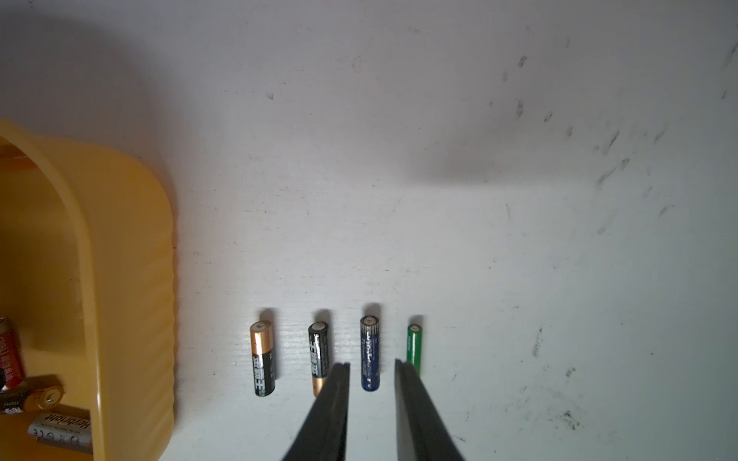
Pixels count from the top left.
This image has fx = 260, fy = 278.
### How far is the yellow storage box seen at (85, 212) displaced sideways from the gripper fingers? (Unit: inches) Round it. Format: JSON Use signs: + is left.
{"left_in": 5}

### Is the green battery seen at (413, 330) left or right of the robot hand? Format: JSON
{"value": "right"}

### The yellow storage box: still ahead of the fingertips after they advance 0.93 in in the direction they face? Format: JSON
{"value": true}

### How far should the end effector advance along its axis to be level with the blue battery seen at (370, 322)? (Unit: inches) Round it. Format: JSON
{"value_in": 3}

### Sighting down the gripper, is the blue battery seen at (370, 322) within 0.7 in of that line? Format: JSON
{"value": false}

